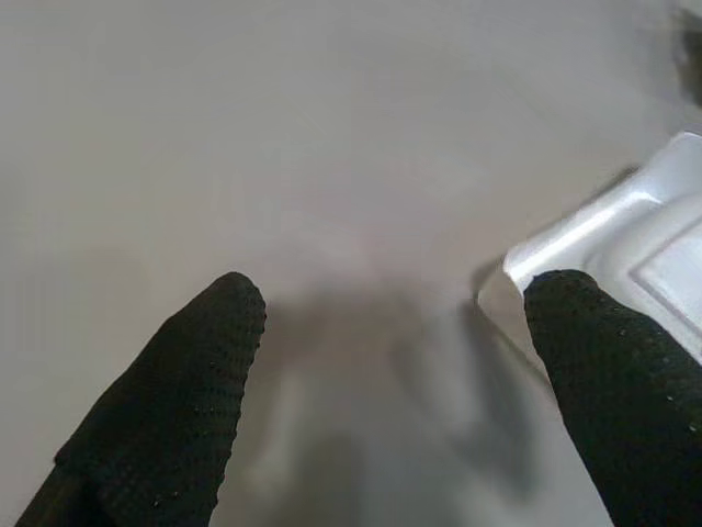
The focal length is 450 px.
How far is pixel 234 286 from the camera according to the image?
90mm

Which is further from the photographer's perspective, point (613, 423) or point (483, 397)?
point (483, 397)

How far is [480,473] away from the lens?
5.28 inches

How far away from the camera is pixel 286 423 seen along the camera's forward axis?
13.9cm

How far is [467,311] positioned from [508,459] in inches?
1.99

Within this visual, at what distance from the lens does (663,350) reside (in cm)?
6.5

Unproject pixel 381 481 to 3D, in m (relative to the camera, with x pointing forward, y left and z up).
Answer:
(0.132, -0.008, -0.065)

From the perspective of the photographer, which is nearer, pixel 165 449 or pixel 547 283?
pixel 165 449

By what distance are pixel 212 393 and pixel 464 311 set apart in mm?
110

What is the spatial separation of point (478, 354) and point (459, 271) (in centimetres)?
3.2

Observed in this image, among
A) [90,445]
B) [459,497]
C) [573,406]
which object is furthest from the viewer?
[459,497]

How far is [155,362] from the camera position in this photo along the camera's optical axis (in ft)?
0.214

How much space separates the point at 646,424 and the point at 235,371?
6.7 centimetres

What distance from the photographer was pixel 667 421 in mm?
58

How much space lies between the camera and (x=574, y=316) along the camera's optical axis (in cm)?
8.0

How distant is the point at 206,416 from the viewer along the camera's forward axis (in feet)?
0.228

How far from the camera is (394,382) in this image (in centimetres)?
14.8

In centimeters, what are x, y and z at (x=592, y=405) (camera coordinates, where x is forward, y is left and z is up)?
(7.3, -4.0, -2.4)

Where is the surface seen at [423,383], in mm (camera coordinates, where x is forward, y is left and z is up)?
(148, -23, -40)

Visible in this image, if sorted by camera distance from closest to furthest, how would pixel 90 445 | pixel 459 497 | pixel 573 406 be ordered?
pixel 90 445, pixel 573 406, pixel 459 497

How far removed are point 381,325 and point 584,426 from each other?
87 millimetres

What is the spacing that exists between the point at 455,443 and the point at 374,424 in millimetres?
26

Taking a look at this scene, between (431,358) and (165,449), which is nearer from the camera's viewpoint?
(165,449)
